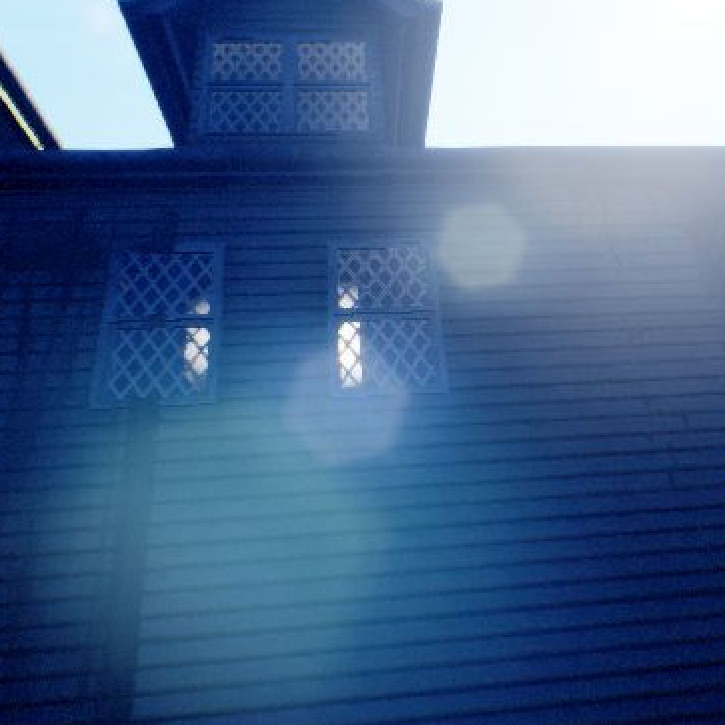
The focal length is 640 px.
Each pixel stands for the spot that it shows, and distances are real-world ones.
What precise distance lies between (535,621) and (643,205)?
4.25 metres

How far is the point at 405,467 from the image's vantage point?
217 inches

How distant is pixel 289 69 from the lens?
733cm

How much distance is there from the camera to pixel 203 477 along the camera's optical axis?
549cm

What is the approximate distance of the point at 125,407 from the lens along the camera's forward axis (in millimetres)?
5666

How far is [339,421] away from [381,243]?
1.81 m

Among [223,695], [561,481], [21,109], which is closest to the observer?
[223,695]

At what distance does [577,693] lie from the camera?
16.1 feet

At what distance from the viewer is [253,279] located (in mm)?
6138

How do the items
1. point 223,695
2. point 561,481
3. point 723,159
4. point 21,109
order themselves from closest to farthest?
point 223,695 → point 561,481 → point 723,159 → point 21,109

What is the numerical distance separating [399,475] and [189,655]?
2028 mm

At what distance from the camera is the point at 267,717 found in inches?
193

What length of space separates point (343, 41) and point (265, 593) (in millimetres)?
6123

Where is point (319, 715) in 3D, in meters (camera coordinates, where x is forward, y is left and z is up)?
(4.89, 0.28, -2.53)

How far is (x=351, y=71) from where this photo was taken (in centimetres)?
838

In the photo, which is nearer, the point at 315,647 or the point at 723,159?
the point at 315,647

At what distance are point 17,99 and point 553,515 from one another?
7.87 m

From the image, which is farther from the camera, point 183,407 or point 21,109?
point 21,109

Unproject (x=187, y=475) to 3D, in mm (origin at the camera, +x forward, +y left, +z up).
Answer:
(5499, 1401, -903)

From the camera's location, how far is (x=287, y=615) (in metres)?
5.12

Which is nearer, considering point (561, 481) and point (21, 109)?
point (561, 481)

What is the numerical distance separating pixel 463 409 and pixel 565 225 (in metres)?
2.28

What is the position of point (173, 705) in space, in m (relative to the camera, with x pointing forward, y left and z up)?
(4.93, 1.31, -2.43)
